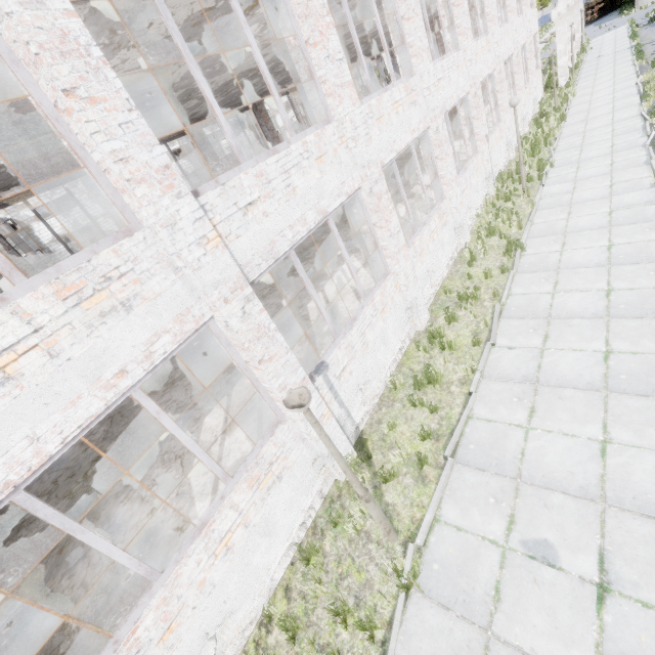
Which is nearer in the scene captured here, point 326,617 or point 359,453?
point 326,617

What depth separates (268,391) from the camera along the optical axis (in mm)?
5246

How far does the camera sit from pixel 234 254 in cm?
466

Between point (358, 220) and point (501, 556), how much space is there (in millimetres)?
6666

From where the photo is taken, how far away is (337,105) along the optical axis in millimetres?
6238

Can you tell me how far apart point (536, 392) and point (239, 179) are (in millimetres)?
6274

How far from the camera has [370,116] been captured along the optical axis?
721 cm

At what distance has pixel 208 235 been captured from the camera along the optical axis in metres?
4.13

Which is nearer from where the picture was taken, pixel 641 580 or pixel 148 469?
pixel 641 580

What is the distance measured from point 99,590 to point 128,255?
5.46m

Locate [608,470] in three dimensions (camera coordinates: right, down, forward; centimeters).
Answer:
(400, 203, 466)

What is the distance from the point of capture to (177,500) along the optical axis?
6070mm

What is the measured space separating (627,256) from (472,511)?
23.9 ft

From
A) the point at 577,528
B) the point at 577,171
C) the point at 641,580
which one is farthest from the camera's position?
the point at 577,171

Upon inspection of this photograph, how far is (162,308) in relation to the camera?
391cm

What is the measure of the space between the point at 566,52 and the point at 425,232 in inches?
1010

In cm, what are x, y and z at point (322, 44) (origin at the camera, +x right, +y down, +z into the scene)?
(-8, -493, 570)

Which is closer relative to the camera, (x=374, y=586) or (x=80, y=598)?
(x=374, y=586)

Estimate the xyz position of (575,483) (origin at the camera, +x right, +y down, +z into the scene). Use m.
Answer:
(3.57, 2.25, 4.71)

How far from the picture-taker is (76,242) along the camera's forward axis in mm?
61312

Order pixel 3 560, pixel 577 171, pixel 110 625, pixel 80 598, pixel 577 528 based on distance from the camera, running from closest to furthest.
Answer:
pixel 577 528
pixel 110 625
pixel 80 598
pixel 3 560
pixel 577 171

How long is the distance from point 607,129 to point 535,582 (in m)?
18.6

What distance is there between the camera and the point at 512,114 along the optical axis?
1717 cm
